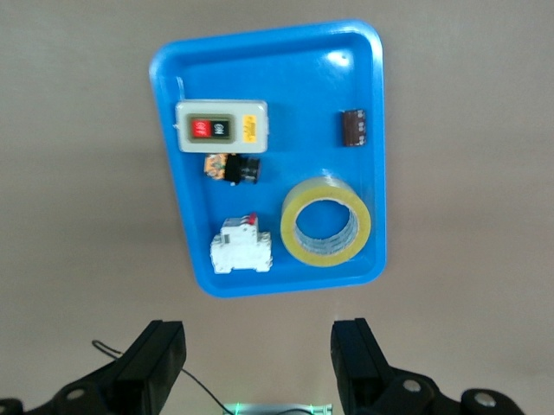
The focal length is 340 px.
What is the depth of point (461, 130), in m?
0.429
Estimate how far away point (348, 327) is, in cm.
15.0
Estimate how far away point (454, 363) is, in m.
0.557
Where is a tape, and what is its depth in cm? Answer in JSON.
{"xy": [331, 251], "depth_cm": 44.5}
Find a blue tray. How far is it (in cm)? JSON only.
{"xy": [312, 73], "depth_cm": 40.6}
